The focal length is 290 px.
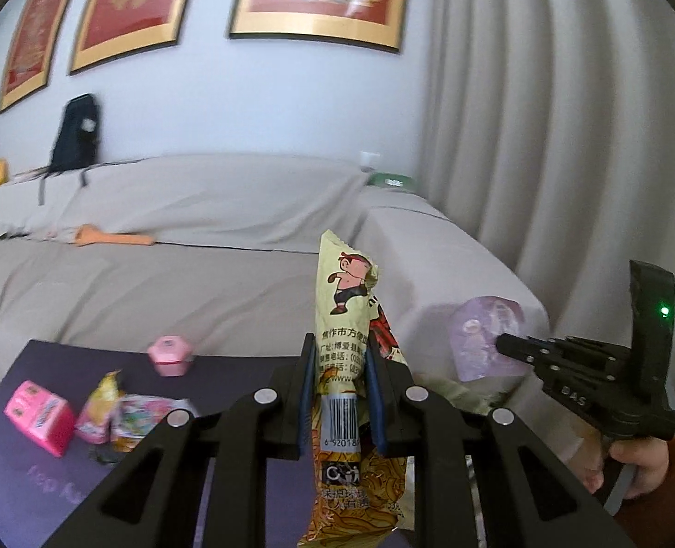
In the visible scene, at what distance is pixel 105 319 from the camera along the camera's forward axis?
46.6cm

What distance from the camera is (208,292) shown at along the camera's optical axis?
2.047 feet

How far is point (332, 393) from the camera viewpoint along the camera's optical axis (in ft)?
0.317

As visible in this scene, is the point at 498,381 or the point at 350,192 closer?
the point at 498,381

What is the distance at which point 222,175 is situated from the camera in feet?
2.777

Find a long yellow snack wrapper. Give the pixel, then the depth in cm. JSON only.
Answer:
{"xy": [347, 349], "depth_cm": 10.5}

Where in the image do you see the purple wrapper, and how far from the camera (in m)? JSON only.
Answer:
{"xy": [488, 340], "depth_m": 0.213}

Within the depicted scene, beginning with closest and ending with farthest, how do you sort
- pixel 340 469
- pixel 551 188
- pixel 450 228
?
pixel 340 469 → pixel 551 188 → pixel 450 228

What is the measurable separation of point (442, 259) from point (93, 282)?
84.9cm

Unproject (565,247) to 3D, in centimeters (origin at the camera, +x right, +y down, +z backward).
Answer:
(41.3, -4.8, -39.3)

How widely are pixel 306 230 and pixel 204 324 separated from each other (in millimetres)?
494

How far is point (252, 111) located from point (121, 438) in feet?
3.674

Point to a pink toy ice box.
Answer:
(40, 416)

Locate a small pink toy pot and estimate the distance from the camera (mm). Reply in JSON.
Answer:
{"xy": [169, 356], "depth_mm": 353}

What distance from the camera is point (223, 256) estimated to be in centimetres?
80.1

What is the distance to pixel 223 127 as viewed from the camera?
3.173ft

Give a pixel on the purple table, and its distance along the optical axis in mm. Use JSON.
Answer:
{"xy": [229, 386], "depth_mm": 369}

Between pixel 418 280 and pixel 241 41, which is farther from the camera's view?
pixel 241 41

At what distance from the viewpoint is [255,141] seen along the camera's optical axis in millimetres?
1014

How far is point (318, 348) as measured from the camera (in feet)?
0.357

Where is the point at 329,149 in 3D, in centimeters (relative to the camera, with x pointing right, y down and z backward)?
(-3.1, -50.2, -106.8)

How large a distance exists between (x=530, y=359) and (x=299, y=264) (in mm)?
711

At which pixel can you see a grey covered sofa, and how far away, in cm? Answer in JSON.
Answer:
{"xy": [178, 256], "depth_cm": 76.0}
